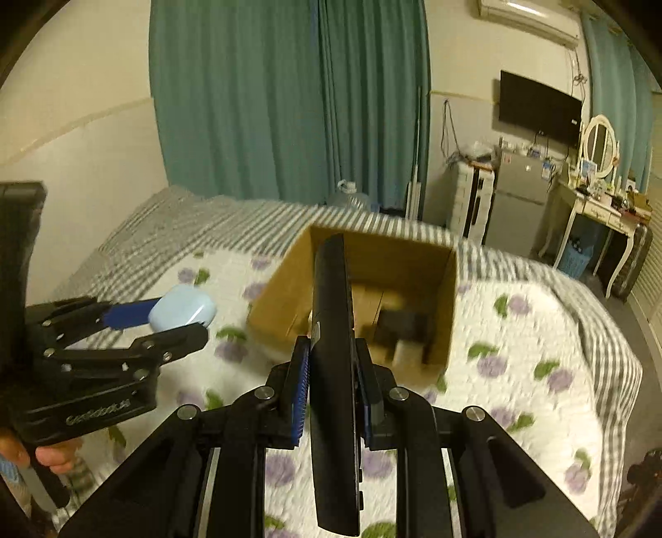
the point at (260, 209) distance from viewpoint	66.5cm
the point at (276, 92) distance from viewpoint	133.3cm
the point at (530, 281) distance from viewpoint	40.1cm
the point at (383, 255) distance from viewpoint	37.2cm
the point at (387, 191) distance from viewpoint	218.6cm
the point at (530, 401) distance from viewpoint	23.1cm
